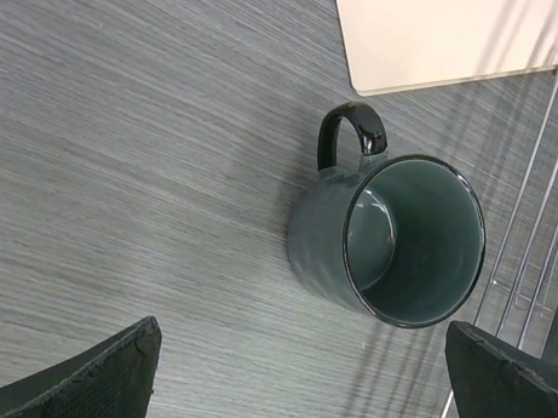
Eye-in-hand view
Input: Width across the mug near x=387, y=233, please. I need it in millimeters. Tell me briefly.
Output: For the mug near x=387, y=233, the width is 105 mm.
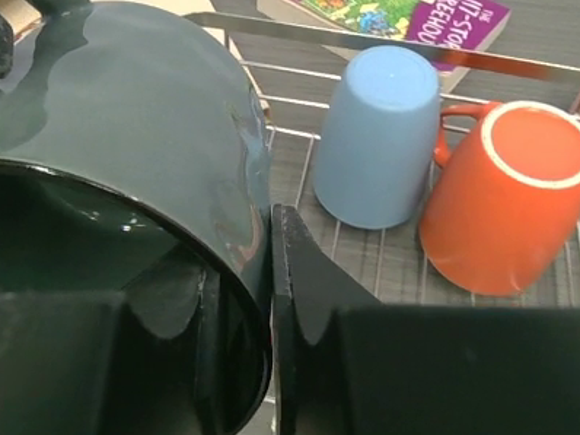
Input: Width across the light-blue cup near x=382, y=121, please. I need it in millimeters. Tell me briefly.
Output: For the light-blue cup near x=382, y=121, the width is 65 mm.
